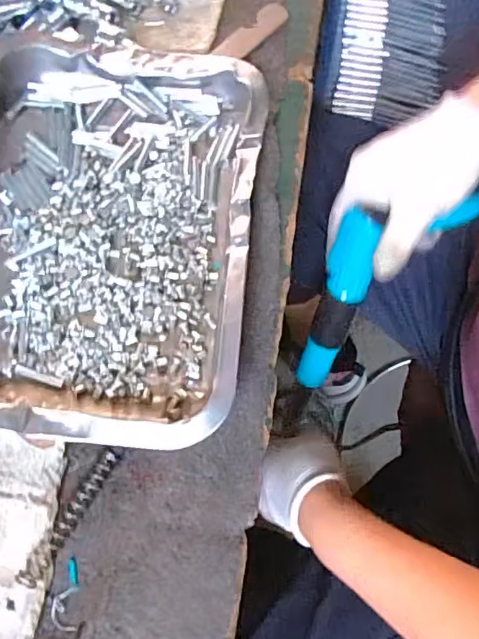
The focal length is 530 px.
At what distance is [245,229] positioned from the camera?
12.22 inches

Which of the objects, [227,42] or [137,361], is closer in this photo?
[137,361]

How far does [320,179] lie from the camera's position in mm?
508

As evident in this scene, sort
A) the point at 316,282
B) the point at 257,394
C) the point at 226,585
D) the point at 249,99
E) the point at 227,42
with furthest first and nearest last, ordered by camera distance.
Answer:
the point at 316,282 > the point at 227,42 > the point at 249,99 > the point at 257,394 > the point at 226,585

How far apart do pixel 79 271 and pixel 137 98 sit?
131mm

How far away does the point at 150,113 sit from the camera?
1.191 feet

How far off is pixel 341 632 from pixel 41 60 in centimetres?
44.5

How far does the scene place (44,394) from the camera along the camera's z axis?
0.961 feet

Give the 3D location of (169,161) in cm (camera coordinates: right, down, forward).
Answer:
(-4.5, -10.1, 34.6)

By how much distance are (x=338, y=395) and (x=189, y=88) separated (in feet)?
1.90

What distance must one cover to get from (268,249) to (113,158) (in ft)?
0.40

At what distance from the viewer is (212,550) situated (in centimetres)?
27.1

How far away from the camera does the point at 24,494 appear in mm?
285

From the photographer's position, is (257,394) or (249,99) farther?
(249,99)

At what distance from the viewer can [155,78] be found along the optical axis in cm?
36.4

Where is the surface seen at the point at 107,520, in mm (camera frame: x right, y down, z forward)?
(-70, 108, 277)

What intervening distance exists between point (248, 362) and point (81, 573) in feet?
0.47

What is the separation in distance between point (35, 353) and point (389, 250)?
0.24 m

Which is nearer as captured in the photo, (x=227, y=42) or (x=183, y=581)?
(x=183, y=581)

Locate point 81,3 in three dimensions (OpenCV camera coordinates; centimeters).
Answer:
(-11.2, -22.3, 38.9)

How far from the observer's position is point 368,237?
1.264ft

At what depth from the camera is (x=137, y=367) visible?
0.30 meters

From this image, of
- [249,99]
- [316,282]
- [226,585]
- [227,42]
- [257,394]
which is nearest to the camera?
[226,585]
